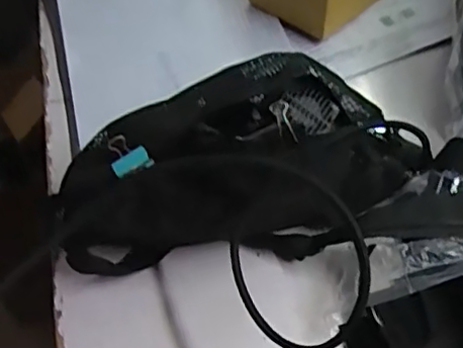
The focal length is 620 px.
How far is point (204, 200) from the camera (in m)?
0.423
